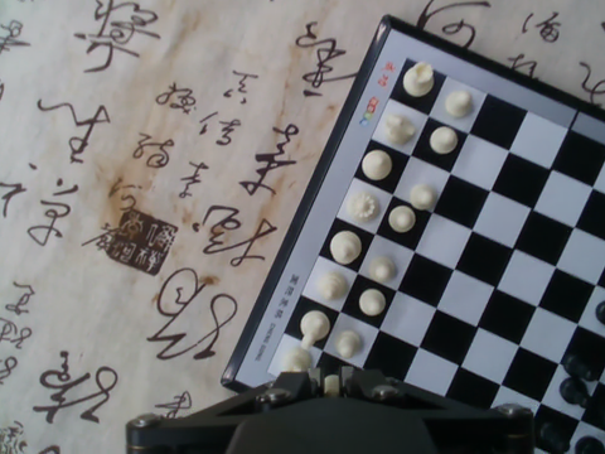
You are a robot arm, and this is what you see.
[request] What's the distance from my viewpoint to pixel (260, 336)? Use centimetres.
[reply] Roughly 30.0 centimetres.
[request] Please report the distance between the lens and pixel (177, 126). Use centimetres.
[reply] Roughly 31.3 centimetres.
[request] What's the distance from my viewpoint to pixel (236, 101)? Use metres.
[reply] That's 0.310 metres.
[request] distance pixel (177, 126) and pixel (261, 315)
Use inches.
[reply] Best guess: 4.4 inches.
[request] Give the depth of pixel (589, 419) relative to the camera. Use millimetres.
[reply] Depth: 286 millimetres.
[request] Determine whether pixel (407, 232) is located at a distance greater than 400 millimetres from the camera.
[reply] No
